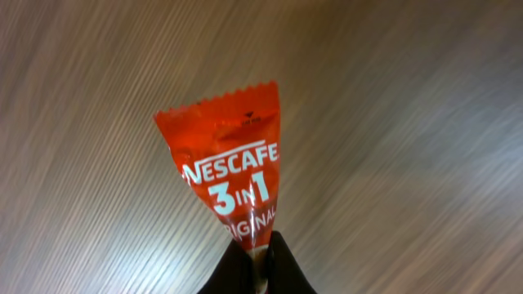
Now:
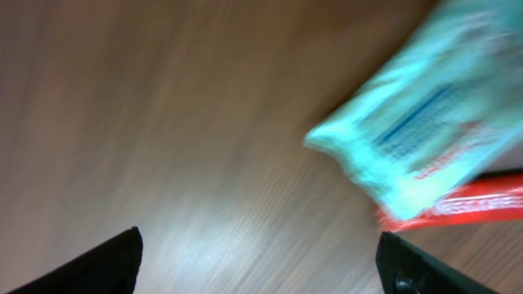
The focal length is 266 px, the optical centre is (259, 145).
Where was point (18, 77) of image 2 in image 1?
out of view
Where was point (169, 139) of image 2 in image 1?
[62, 105]
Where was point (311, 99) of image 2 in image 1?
[282, 61]
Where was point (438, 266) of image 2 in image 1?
on the gripper
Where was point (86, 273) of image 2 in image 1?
on the gripper
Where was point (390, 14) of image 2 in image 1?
out of view
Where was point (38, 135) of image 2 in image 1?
out of view
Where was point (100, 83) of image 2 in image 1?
out of view
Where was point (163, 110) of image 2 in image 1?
[55, 59]
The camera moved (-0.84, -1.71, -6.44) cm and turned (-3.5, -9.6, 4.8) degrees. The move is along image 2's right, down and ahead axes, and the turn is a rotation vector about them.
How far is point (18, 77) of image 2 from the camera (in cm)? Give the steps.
Same point in image 1: out of view, so can't triangulate
Depth ≈ 24.6 cm
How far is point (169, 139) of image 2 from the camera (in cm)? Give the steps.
Same point in image 1: (62, 105)
Lens distortion: small
With the camera's turn undone = (62, 105) rotated by (3.5, 9.6, -4.8) degrees = (120, 106)
Shift in x = 120 − 169 = -49 px
Pixels from centre = 120 − 259 = -139 px
Depth = (focal length × move right − pixels from centre × move ahead) ÷ shift = (266 × (-0.84) − (-139) × (-6.44)) ÷ (-49) = (-223.44 − 895.16) ÷ (-49) = -1118.6 ÷ (-49) = 22.8 cm
